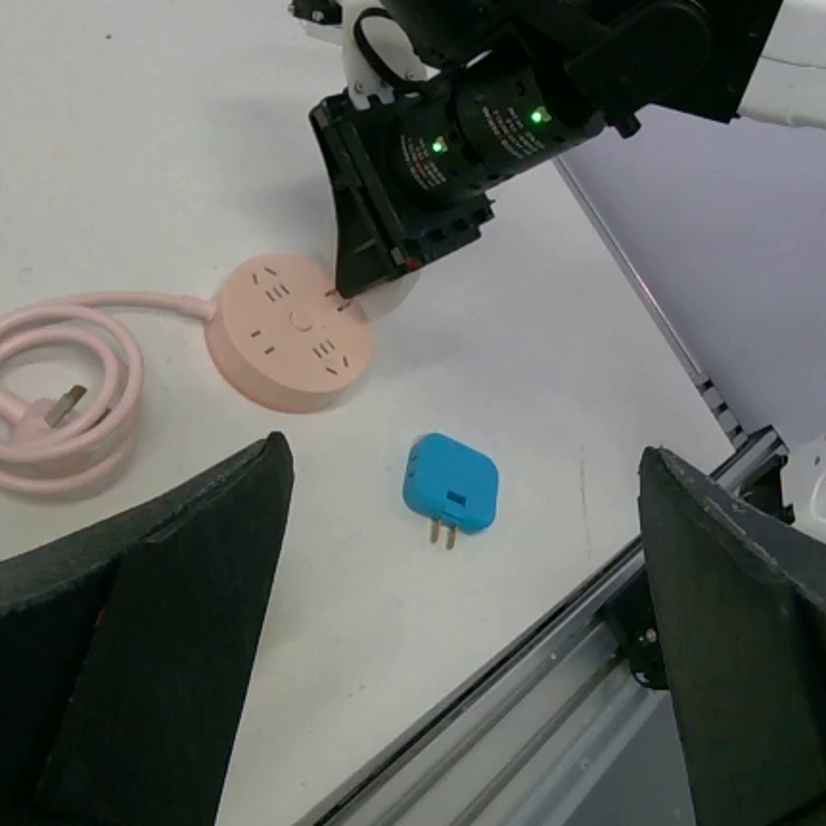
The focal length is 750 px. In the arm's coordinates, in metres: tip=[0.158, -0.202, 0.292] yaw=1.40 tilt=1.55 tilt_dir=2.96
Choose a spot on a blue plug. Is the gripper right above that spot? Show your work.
Blue plug: at (451, 481)
Where the gripper would land: (91, 722)
Offset right in the image ≈ 0.167 m
Offset up in the image ≈ 0.172 m
Image right, in the arm's axes = (cos(yaw), sin(yaw)) = (cos(1.40), sin(1.40)) = (0.170, 0.985)
Image up, in the arm's axes = (-sin(yaw), cos(yaw)) = (-0.985, 0.170)
Move = offset right × image right + offset up × image up = 0.167 × (0.170, 0.985) + 0.172 × (-0.985, 0.170) = (-0.141, 0.194) m
New position = tip + move = (0.158, -0.202) + (-0.141, 0.194) = (0.017, -0.008) m
Length of the move = √((-0.141)² + 0.194²) = 0.240 m
Lined up (within 0.02 m)? 0.240 ≥ 0.02, so no
